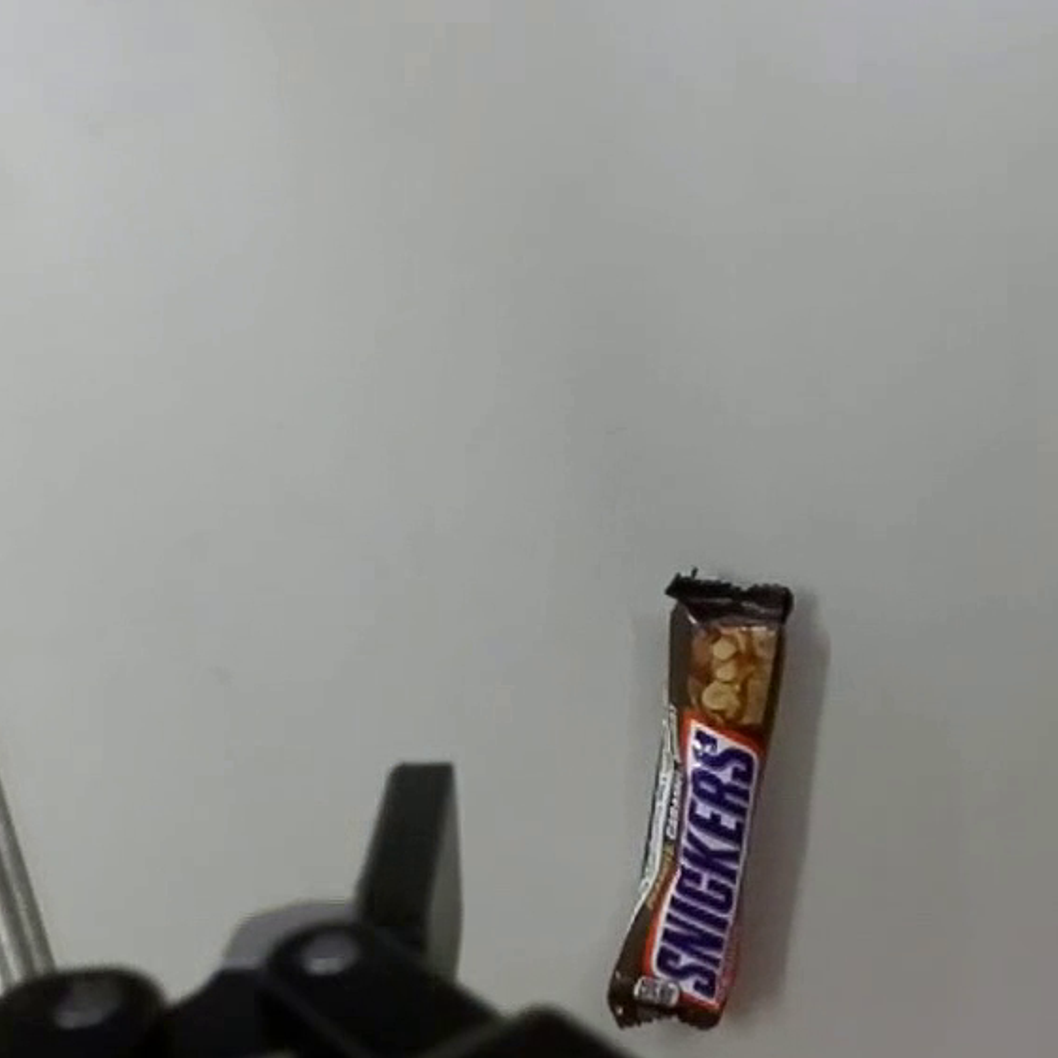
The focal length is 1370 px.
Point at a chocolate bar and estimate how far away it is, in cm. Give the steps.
Pixel: (676, 964)
Edge pixels: (668, 1017), (730, 583)
Apparent span = sqrt((730 - 668)^2 + (1017 - 583)^2) = 438 px
Real span: about 12.3 cm
Distance from the camera = focal length * real span / apparent span = 1370 * 12.3 / 438 = 38.5 cm
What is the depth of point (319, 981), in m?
0.108
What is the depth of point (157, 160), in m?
0.346
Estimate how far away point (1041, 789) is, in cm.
39.5
